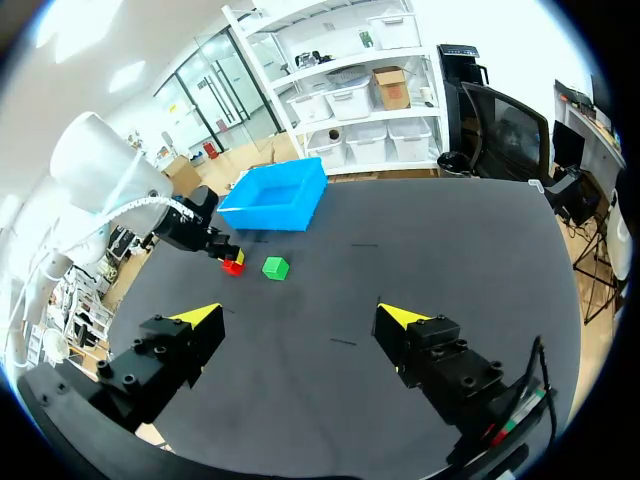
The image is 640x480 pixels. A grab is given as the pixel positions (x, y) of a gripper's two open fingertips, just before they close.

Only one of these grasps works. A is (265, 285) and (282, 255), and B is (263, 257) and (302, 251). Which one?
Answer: A

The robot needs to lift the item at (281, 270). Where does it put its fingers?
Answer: [[258, 272], [299, 270]]

